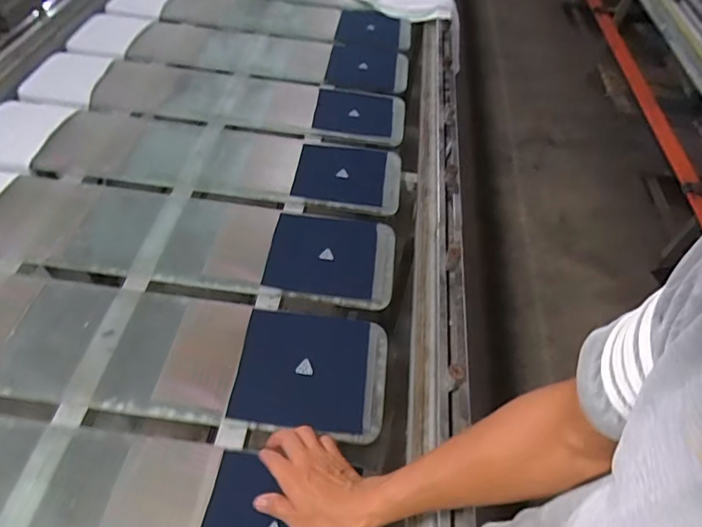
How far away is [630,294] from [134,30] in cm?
171.8

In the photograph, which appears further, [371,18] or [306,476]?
[371,18]

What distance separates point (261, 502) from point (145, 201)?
22.34 inches

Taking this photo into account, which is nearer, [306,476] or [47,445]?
[306,476]

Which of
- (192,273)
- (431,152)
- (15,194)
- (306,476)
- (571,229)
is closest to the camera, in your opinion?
(306,476)

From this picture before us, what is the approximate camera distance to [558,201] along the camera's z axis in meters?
2.004

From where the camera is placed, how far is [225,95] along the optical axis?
3.583 feet

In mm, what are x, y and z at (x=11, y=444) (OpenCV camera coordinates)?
(-431, 229, 608)

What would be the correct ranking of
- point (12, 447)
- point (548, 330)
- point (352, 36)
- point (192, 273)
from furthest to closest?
point (548, 330) → point (352, 36) → point (192, 273) → point (12, 447)

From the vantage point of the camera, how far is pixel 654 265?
69.93 inches

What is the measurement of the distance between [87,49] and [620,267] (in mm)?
1832

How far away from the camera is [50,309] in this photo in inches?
28.27

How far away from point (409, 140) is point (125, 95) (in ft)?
3.658

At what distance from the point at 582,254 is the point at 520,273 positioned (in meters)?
0.285

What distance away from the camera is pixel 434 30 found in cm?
130.7

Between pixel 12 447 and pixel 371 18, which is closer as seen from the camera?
pixel 12 447

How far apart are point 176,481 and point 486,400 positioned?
1111mm

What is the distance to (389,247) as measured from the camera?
2.859ft

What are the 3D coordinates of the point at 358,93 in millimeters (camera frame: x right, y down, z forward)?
(18, -397, 1125)

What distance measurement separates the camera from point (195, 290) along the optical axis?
77.7cm

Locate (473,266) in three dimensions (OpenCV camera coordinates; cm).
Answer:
(43.6, 0.9, 170.6)

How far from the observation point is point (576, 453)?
1.338ft

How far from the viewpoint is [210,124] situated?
103.0 cm
